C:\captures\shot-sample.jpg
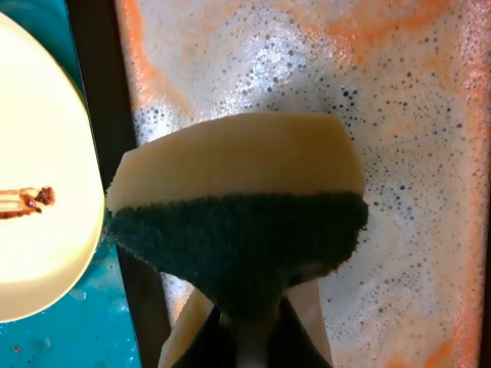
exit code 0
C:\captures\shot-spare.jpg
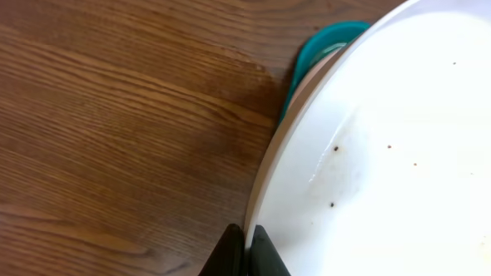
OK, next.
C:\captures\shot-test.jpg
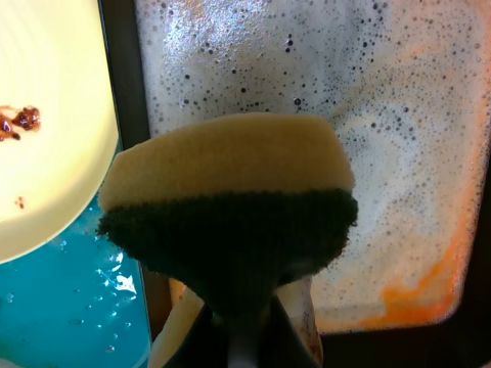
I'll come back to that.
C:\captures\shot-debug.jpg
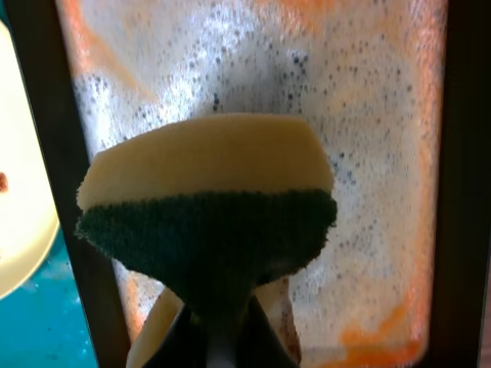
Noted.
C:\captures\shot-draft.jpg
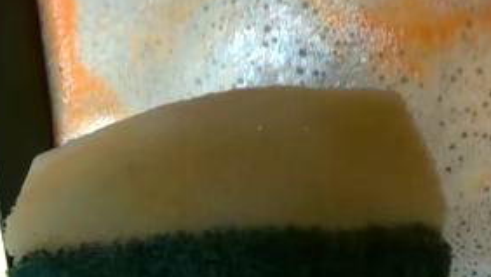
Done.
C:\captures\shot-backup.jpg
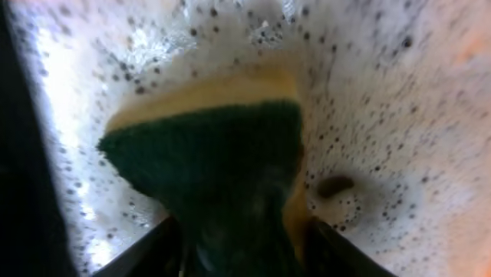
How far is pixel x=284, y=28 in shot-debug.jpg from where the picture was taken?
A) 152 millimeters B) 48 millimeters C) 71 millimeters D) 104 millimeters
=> A
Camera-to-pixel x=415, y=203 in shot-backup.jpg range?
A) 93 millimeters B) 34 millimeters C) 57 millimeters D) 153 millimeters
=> A
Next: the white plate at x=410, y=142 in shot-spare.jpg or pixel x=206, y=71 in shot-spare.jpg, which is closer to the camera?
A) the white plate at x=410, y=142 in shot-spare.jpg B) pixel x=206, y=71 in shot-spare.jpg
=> A
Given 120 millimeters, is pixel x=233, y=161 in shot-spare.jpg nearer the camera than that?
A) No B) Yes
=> A
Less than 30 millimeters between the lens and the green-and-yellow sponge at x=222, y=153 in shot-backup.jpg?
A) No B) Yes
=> A
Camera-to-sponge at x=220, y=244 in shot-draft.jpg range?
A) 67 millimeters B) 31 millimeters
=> A
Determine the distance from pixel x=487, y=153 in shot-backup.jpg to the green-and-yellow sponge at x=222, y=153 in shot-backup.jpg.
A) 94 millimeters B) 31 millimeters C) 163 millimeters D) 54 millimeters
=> A
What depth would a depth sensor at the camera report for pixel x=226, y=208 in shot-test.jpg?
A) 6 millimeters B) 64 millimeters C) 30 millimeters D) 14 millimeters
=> B
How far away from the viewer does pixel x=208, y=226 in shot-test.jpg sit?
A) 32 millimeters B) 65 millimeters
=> B
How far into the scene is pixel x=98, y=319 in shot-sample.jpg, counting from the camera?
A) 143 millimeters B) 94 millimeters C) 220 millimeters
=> C
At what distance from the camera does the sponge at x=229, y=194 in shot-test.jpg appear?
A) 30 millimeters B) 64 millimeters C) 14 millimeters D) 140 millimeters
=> B
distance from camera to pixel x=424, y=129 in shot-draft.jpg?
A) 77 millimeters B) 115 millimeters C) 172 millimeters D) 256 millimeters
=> C
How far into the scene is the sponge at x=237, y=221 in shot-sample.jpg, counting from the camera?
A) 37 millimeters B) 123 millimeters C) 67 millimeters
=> C
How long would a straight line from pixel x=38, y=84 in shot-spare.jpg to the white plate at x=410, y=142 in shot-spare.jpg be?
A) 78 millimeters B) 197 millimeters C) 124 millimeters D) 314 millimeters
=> D
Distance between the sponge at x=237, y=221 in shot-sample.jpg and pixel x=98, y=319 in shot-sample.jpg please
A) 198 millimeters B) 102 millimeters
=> A
